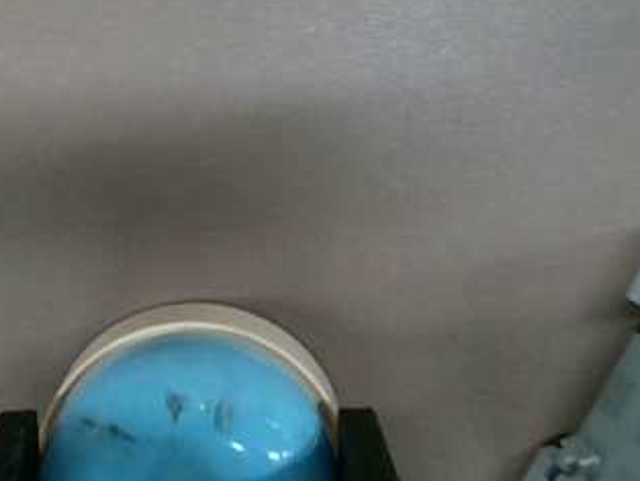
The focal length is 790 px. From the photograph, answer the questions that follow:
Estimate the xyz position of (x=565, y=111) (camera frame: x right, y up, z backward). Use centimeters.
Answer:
(5.1, 2.7, -16.8)

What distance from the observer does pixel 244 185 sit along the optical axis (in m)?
0.166

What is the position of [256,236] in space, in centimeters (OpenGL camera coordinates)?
(-1.4, 0.1, -16.8)

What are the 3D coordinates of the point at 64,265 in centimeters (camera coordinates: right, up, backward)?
(-5.4, -0.5, -16.5)

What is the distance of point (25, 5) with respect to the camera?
15.5 cm

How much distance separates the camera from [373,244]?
170mm

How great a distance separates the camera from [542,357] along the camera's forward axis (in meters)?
0.177

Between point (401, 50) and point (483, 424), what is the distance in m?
0.082

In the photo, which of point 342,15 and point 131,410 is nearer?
point 131,410

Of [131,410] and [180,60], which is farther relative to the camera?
[180,60]

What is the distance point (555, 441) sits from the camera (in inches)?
7.09

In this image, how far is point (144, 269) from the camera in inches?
6.56

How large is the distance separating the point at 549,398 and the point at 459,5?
0.085m

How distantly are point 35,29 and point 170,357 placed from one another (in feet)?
0.241

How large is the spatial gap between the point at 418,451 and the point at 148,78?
0.322 ft

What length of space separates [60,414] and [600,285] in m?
0.113

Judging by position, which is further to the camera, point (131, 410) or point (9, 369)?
point (9, 369)

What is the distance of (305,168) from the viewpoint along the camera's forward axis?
0.166m

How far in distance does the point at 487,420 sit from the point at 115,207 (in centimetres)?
9.1

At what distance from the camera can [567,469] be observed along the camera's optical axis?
0.170 metres

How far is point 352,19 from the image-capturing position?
0.162 meters
